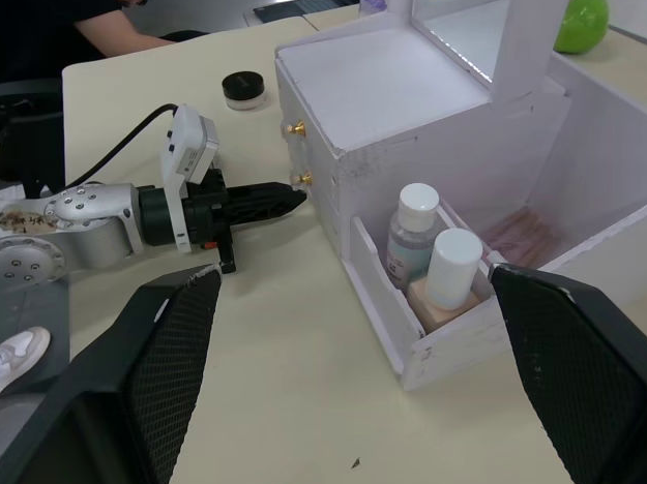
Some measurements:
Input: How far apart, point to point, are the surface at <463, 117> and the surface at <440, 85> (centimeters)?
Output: 3.7 cm.
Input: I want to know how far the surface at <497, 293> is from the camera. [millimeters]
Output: 98 mm.
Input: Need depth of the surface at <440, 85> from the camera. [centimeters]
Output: 29.1 cm.
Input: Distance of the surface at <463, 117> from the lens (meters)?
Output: 0.270 m.
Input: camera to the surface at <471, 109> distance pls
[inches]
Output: 10.5 in.
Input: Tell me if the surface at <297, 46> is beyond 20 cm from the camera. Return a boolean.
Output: True
